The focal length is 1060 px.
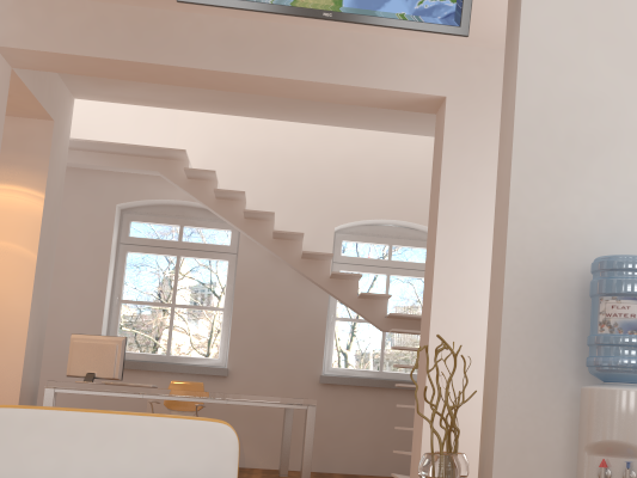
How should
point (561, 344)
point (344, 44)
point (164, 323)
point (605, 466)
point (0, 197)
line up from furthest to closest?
point (164, 323) → point (0, 197) → point (344, 44) → point (561, 344) → point (605, 466)

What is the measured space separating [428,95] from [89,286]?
505 centimetres

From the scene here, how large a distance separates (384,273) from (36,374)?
3881 mm

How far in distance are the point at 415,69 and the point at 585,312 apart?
317cm

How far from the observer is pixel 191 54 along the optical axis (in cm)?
762

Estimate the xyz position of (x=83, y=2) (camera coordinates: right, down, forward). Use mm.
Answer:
(-1629, -1646, 7645)

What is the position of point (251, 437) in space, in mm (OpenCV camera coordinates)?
(-687, 2068, 11133)

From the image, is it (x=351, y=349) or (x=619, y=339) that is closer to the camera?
(x=619, y=339)

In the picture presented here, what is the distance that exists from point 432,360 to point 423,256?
629cm

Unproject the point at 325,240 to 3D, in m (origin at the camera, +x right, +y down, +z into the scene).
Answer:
(0.08, 0.02, 11.46)

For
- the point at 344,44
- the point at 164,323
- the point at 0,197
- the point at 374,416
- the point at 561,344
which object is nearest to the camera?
the point at 561,344

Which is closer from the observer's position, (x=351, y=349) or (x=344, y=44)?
(x=344, y=44)

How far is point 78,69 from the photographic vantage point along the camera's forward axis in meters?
7.95

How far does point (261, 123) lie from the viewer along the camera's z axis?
38.1ft

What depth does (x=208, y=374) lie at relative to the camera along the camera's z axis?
11129 millimetres

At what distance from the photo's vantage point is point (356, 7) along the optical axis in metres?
5.08

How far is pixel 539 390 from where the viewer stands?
4.93m

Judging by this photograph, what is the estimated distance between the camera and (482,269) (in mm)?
7481

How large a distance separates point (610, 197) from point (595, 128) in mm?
353

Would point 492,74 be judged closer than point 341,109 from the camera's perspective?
Yes

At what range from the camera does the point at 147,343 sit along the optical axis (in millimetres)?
13316

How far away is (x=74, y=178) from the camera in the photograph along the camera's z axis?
37.6 feet

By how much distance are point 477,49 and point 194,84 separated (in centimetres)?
211
